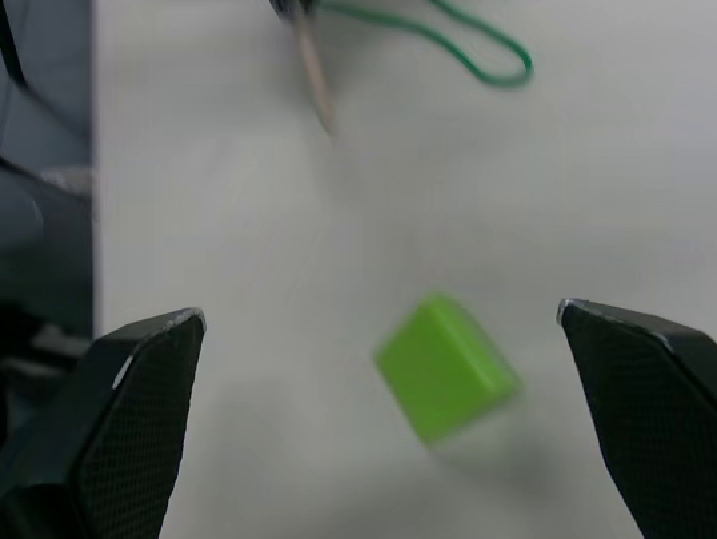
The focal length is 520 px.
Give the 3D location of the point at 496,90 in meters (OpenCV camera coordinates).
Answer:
(0.053, -0.068, 0.203)

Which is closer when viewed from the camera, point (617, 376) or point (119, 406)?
point (119, 406)

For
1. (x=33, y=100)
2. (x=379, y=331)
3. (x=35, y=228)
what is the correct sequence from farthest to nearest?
(x=33, y=100), (x=35, y=228), (x=379, y=331)

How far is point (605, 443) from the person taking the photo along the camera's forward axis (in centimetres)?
8.9

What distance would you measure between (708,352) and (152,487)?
0.080 metres

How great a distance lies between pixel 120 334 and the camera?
76 millimetres

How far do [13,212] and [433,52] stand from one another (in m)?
0.312

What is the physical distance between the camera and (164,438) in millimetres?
78

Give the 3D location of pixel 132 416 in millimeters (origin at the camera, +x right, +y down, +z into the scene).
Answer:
(-29, 19, 65)

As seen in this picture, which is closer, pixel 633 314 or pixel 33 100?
pixel 633 314

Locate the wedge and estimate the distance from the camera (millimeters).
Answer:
(447, 368), 132 millimeters

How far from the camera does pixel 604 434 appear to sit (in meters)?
0.089

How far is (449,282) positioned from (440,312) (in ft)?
0.099

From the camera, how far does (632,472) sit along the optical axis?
0.264 ft

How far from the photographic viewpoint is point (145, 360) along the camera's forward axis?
0.071 m

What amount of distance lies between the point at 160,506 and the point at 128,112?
168 millimetres

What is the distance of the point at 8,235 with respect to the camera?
0.347 m

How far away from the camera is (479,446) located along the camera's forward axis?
0.453ft
